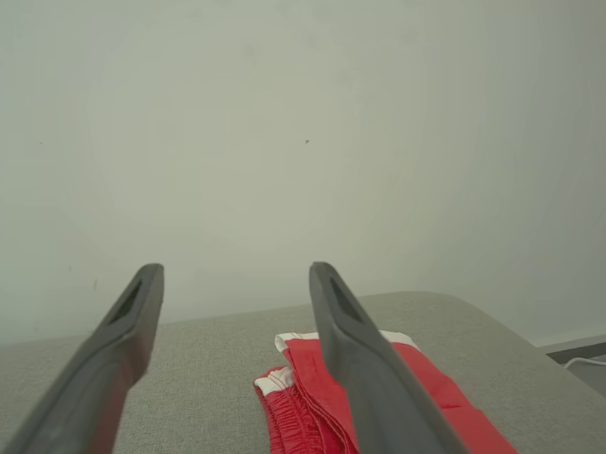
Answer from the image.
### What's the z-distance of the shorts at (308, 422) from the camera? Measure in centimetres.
24.9 centimetres

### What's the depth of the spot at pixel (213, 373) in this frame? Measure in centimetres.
34.8 centimetres

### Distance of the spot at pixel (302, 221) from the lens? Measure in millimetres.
625 millimetres

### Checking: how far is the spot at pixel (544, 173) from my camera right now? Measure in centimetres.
72.0 centimetres

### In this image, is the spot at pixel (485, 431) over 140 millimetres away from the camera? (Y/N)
Y

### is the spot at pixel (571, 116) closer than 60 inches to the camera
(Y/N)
Y

